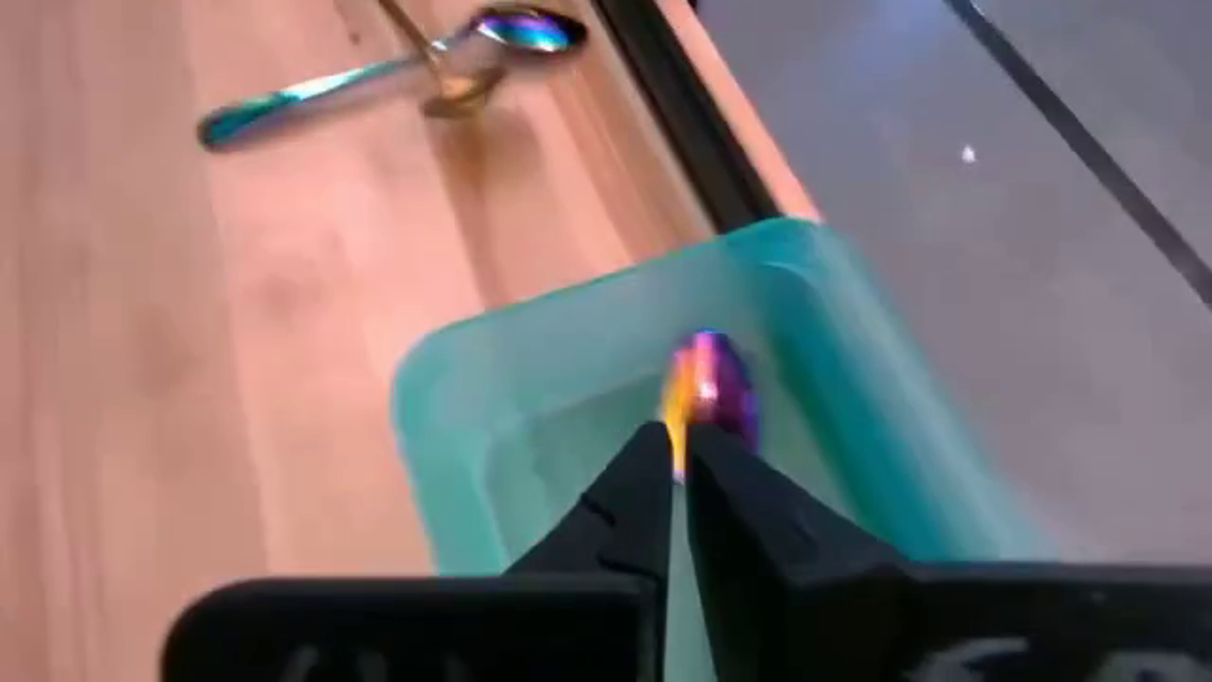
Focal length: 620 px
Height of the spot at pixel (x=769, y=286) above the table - 45 millimetres
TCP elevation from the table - 102 millimetres
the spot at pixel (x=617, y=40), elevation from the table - 0 millimetres
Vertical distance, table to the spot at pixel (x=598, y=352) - 43 millimetres
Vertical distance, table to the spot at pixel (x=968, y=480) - 53 millimetres
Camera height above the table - 209 millimetres
